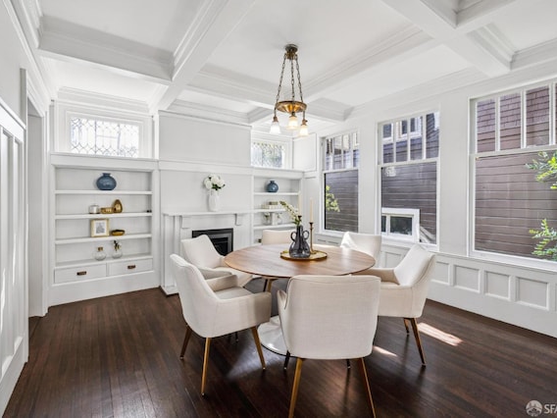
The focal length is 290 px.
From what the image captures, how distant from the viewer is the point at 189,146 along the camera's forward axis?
4426mm

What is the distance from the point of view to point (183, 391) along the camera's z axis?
198cm

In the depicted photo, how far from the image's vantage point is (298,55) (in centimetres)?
285

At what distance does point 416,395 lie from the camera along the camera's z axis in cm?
192

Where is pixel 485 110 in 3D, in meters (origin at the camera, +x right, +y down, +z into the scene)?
(2.40, -1.14, 3.33)

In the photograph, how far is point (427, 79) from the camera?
354 centimetres

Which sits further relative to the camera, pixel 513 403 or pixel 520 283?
pixel 520 283

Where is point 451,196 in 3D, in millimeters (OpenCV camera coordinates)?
(2132, -151, 3539)

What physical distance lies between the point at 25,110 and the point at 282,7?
2168 mm

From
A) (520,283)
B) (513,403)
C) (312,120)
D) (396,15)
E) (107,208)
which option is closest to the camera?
(513,403)

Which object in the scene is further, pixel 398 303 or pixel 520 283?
pixel 520 283

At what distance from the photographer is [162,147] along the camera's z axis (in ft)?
13.8

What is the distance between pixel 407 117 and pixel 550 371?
10.3 ft

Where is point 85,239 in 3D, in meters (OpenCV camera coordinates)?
(-2.49, 0.40, 3.71)

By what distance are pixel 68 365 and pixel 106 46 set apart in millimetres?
2753

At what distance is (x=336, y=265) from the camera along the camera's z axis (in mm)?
2402

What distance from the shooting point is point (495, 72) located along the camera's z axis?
9.72 feet

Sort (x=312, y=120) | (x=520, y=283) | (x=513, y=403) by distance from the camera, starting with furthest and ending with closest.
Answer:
(x=312, y=120)
(x=520, y=283)
(x=513, y=403)

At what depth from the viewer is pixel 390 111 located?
416cm

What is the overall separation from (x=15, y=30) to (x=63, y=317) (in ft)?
9.06

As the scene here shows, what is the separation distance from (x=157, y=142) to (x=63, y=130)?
1149 mm

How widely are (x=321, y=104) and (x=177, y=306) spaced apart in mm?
3500

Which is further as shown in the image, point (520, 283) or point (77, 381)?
point (520, 283)
